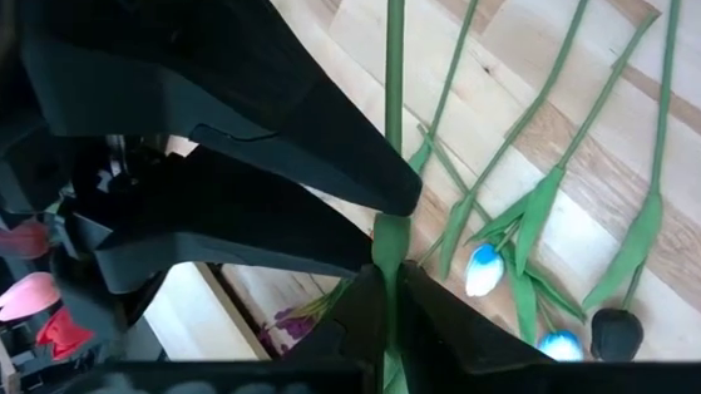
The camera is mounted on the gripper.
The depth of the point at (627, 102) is 298 millimeters.
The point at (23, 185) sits 103 millimeters from the camera.
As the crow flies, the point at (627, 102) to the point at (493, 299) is 207 millimeters.
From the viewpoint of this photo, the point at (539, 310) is 361 millimeters away.
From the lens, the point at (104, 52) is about 70 millimeters away.
